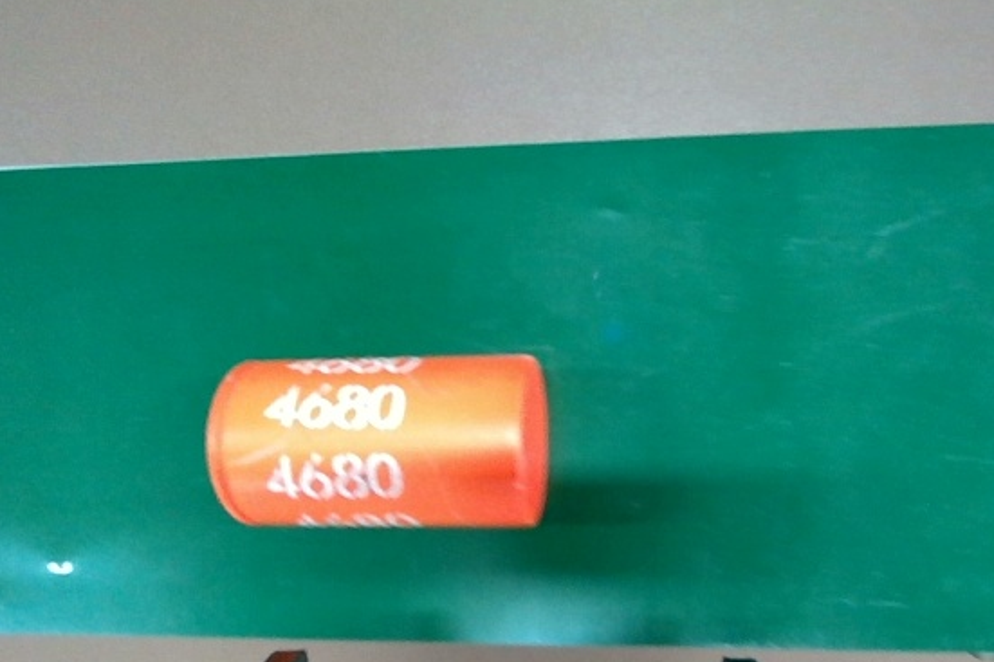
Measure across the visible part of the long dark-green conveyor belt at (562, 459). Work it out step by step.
Real span ≈ 14.7 cm
Endpoints: (562, 145), (562, 643)
Span in pixels = 643 - 145 = 498 px
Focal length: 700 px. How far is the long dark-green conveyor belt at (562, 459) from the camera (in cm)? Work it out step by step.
Distance = focal length · real span / span in pixels = 700 · 14.7 / 498 = 20.7 cm
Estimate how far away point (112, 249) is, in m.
0.21
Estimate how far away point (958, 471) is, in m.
0.20
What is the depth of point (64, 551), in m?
0.22
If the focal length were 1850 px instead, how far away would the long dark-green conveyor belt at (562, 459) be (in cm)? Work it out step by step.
Distance = focal length · real span / span in pixels = 1850 · 14.7 / 498 = 54.6 cm
